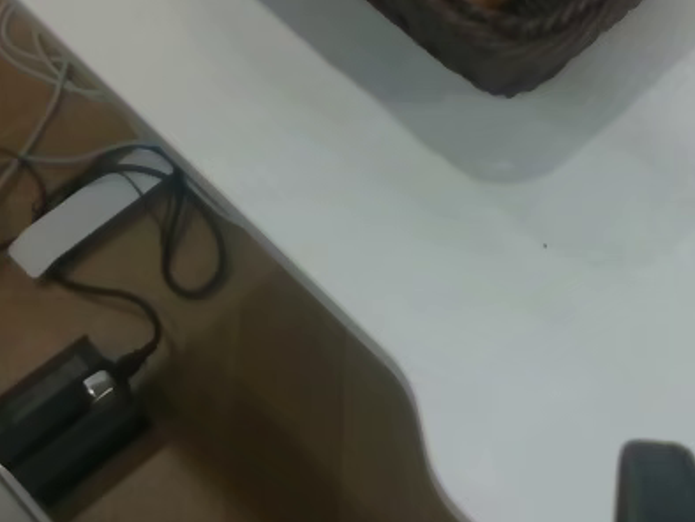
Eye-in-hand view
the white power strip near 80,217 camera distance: 152 centimetres
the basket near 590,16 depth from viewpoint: 41 centimetres
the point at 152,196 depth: 154 centimetres
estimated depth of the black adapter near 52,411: 132 centimetres
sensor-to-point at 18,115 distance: 162 centimetres
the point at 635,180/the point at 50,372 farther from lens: The point at 50,372
